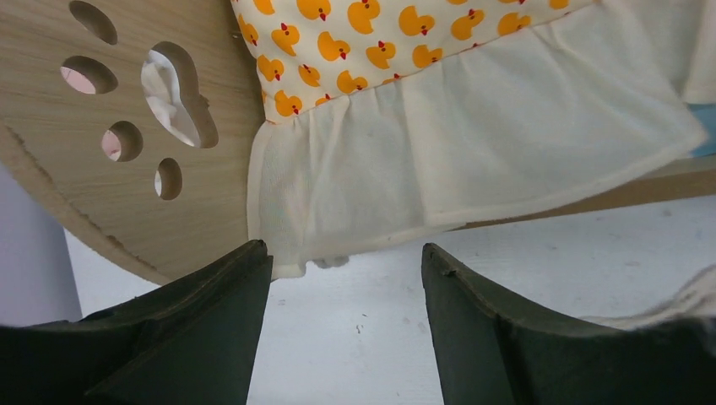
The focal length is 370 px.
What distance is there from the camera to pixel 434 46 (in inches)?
7.09

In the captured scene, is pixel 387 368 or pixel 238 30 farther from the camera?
pixel 387 368

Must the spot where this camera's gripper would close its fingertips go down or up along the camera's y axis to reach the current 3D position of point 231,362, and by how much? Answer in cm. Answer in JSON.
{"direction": "down", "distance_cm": 2.8}

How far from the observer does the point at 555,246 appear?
0.968 feet

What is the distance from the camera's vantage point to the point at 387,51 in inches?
7.15

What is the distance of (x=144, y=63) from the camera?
164 millimetres

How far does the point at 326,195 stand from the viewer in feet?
0.681

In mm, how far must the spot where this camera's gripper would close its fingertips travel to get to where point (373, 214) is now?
55

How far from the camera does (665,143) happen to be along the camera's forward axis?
167 mm

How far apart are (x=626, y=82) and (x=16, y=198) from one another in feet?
1.930

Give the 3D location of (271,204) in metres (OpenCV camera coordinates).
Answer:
(-0.049, -0.001, 0.211)

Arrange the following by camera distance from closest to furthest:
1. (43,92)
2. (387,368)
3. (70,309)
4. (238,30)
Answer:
(43,92) < (238,30) < (387,368) < (70,309)

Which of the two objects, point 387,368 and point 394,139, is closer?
point 394,139

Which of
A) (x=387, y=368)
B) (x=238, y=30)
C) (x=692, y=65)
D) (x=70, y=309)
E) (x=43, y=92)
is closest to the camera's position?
(x=43, y=92)

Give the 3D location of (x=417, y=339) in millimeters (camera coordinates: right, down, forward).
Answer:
(57, 123, 338)

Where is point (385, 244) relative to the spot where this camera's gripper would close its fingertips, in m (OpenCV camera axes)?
(0.021, 0.003, 0.049)

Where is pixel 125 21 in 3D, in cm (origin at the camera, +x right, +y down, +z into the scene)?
(-9.3, -7.5, 14.6)

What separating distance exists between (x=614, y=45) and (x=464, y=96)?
70mm

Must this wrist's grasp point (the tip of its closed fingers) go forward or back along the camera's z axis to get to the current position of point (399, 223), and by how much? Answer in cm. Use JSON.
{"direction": "forward", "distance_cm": 4.6}

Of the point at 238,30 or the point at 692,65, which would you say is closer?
the point at 692,65

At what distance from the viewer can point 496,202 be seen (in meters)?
0.182

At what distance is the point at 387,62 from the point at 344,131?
1.72 inches

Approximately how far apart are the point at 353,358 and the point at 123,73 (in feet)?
1.014

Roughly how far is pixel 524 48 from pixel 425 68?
0.158 ft

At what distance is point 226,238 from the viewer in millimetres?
188

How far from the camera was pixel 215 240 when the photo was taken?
179mm
